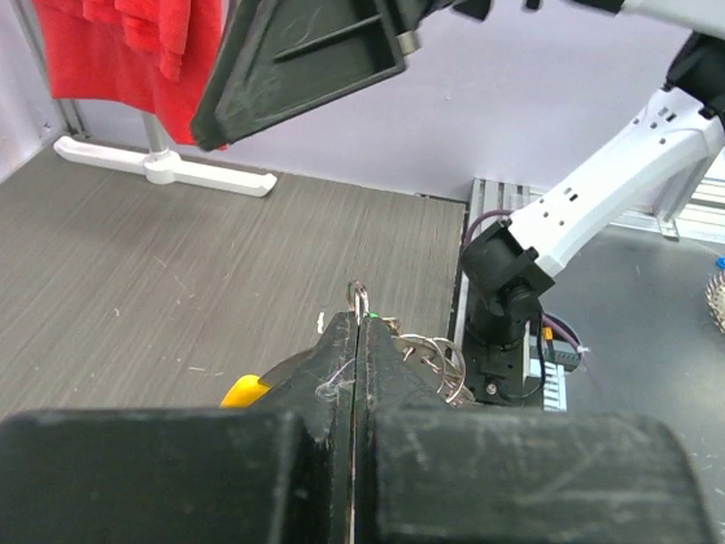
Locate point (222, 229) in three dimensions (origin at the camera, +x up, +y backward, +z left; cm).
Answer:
(6.0, -71.9, 19.8)

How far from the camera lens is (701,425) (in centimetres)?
53.9

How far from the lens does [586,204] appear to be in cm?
46.7

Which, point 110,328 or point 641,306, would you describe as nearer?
point 110,328

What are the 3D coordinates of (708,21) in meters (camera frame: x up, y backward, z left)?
(0.172, -0.344, -0.237)

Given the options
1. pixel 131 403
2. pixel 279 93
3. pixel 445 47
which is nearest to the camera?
pixel 279 93

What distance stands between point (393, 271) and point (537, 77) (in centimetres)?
33.1

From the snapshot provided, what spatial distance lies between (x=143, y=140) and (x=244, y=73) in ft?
2.481

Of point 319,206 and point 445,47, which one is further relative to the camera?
point 319,206

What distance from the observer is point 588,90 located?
68.6 cm

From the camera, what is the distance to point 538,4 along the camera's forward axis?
11.11 inches

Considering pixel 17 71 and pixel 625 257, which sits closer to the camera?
pixel 625 257

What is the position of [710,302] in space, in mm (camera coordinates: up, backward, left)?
(-40, -659, -455)

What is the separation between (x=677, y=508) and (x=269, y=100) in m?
0.203

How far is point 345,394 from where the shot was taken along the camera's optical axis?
0.089 meters

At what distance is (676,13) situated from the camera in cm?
33.1

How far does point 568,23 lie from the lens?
63.2 cm

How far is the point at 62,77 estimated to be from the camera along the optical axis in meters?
0.657

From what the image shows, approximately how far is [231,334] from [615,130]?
0.595 m

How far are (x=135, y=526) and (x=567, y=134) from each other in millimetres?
802

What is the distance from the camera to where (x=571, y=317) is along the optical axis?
0.636m

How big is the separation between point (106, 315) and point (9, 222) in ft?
0.824

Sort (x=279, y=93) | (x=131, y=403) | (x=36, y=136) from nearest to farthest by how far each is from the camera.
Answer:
(x=279, y=93), (x=131, y=403), (x=36, y=136)
